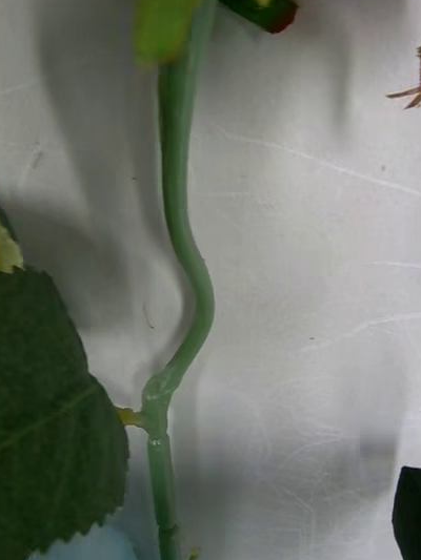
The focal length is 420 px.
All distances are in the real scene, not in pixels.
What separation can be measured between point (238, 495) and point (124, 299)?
6.4 cm

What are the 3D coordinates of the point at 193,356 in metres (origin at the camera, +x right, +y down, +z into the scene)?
(-0.004, 0.018, 0.099)

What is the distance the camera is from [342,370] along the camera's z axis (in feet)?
0.333

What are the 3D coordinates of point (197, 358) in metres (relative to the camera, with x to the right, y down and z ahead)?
(-0.003, 0.019, 0.100)

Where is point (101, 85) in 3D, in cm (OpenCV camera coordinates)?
(-2.2, -3.9, 8.1)

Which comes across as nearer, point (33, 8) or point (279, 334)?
point (33, 8)

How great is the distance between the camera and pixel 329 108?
0.271ft

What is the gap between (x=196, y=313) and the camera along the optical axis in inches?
3.78

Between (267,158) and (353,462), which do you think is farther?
(353,462)

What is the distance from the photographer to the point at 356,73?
0.081 m

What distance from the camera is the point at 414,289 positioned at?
9.5 centimetres

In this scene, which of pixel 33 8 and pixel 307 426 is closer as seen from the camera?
pixel 33 8

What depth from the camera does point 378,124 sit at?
0.084 metres

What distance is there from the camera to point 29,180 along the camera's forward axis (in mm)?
87

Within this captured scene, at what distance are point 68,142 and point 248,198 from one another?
3.9cm

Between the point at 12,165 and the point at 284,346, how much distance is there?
0.239 feet

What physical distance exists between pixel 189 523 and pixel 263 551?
0.024 meters

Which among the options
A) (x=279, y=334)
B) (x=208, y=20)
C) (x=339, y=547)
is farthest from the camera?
(x=339, y=547)

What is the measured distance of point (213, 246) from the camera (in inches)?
3.60

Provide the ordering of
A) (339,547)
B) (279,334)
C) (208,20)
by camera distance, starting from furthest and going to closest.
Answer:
1. (339,547)
2. (279,334)
3. (208,20)

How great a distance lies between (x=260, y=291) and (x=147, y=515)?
0.073 meters

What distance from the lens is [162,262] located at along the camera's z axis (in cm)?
9.2

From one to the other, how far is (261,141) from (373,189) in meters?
0.026
